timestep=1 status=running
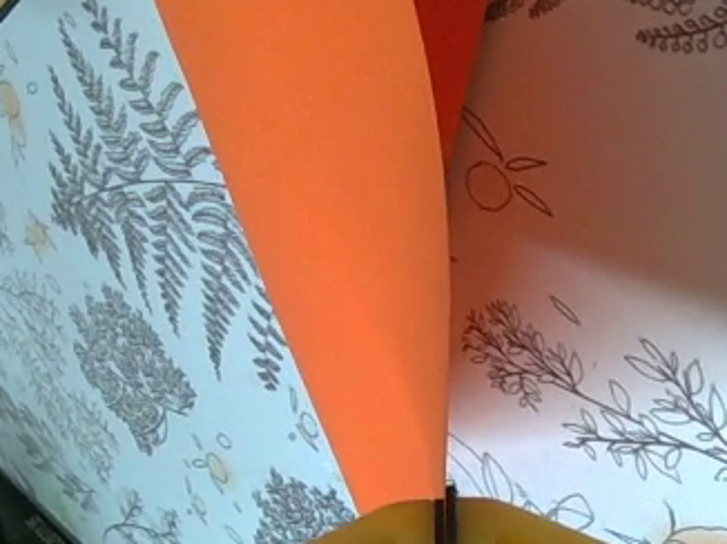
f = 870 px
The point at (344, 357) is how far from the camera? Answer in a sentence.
The camera sees the point at (344, 357) at a depth of 141 millimetres.
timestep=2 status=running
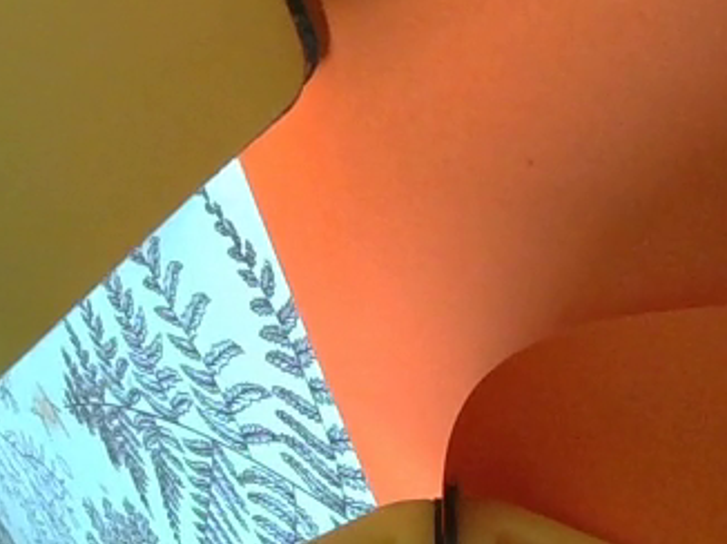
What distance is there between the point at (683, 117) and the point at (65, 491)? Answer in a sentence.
The estimated distance from the point at (65, 491) to the point at (683, 117) is 224 millimetres.
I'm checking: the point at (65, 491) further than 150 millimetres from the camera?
yes
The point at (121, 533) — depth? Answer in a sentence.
Relative to the camera, the point at (121, 533) sits at a depth of 222 millimetres.
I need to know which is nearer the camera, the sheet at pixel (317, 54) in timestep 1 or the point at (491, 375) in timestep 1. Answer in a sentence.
Of the sheet at pixel (317, 54) in timestep 1 and the point at (491, 375) in timestep 1, the lower depth value goes to the sheet at pixel (317, 54) in timestep 1.
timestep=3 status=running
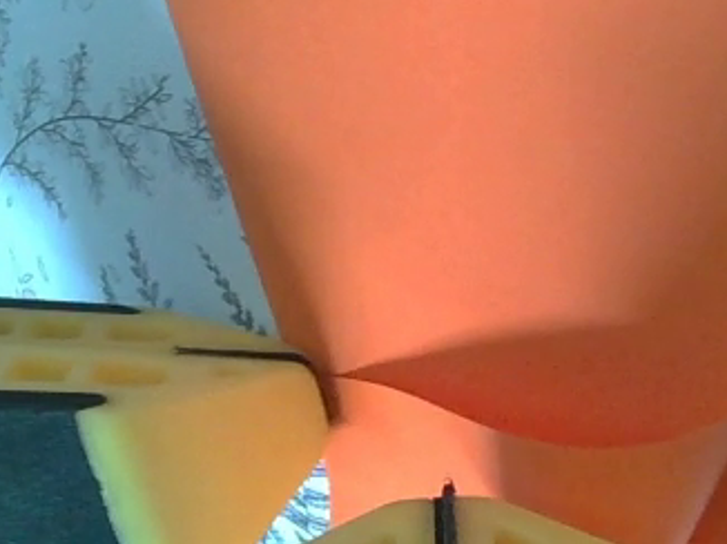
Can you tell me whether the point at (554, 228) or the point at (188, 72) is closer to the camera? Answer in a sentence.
Of the point at (554, 228) and the point at (188, 72), the one in front from the camera's view is the point at (554, 228).
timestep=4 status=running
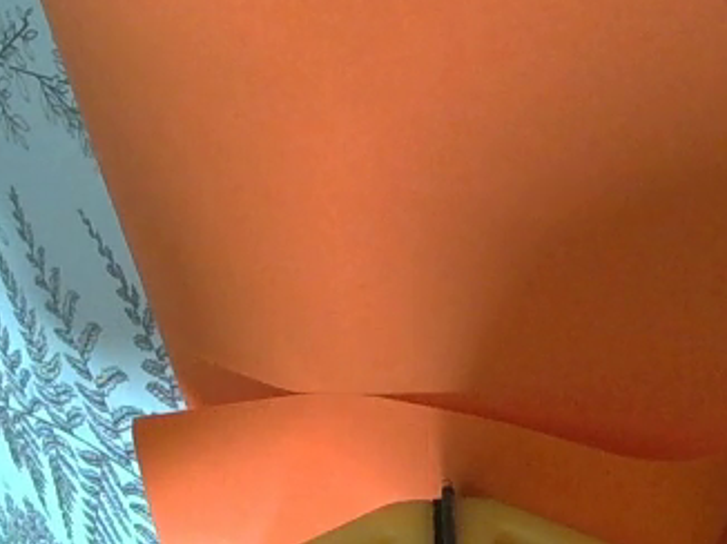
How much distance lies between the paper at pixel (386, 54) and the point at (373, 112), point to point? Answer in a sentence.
The segment joining the paper at pixel (386, 54) and the point at (373, 112) has a length of 6 millimetres.
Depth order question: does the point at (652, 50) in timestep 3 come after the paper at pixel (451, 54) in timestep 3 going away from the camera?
no
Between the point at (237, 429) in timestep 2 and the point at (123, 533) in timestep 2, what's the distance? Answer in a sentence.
The estimated distance from the point at (123, 533) in timestep 2 to the point at (237, 429) in timestep 2 is 90 millimetres.
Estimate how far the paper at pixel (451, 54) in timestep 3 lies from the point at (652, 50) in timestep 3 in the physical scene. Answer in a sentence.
The segment joining the point at (652, 50) in timestep 3 and the paper at pixel (451, 54) in timestep 3 has a length of 28 millimetres.
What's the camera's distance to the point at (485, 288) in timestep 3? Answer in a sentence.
Relative to the camera, the point at (485, 288) in timestep 3 sits at a depth of 113 millimetres.
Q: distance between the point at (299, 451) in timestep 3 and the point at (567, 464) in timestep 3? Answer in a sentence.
The point at (299, 451) in timestep 3 and the point at (567, 464) in timestep 3 sit about 43 millimetres from each other.
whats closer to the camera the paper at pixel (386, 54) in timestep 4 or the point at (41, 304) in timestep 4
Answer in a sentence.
The nearer to the camera, of the paper at pixel (386, 54) in timestep 4 and the point at (41, 304) in timestep 4, is the paper at pixel (386, 54) in timestep 4.
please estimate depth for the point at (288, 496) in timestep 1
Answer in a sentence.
The camera sees the point at (288, 496) in timestep 1 at a depth of 219 millimetres.
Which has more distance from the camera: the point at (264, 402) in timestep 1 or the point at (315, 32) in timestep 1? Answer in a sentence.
Between the point at (315, 32) in timestep 1 and the point at (264, 402) in timestep 1, the object deeper in the scene is the point at (264, 402) in timestep 1.
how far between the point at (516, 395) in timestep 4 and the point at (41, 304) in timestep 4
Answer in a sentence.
The actual distance between the point at (516, 395) in timestep 4 and the point at (41, 304) in timestep 4 is close to 118 millimetres.
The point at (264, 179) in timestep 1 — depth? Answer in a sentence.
The camera is separated from the point at (264, 179) in timestep 1 by 142 millimetres.
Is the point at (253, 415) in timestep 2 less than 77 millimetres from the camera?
no
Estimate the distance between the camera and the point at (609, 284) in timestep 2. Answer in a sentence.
The distance from the camera to the point at (609, 284) in timestep 2 is 76 millimetres.
